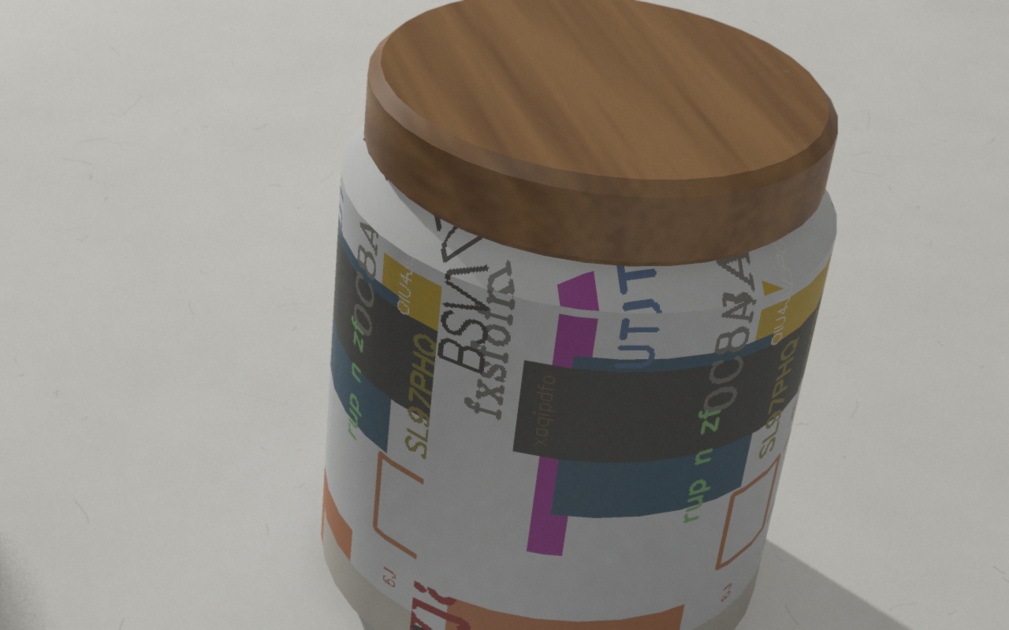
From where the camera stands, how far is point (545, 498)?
274 millimetres

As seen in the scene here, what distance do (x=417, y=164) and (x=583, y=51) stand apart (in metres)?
0.044

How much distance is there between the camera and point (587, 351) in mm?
259

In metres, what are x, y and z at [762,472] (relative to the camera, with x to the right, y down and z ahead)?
(0.045, 0.027, 0.293)

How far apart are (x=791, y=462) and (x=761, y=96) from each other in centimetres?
11.7

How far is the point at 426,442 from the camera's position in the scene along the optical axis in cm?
27.8

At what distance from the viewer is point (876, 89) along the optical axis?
559 millimetres

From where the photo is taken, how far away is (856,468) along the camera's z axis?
1.227 feet

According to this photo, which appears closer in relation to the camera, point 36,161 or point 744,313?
point 744,313

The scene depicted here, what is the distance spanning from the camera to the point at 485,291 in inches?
10.16

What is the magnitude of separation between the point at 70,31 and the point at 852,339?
0.267 meters

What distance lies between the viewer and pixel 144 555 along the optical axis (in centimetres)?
32.6

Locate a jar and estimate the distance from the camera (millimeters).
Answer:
[570,316], 256 millimeters

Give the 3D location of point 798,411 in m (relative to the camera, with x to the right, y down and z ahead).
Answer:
(0.068, 0.022, 0.391)

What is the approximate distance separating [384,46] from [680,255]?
0.212 feet

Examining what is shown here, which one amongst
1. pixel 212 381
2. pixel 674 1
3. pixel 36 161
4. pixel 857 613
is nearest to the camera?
pixel 857 613

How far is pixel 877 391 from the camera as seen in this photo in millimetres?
402

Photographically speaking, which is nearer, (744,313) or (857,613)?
(744,313)
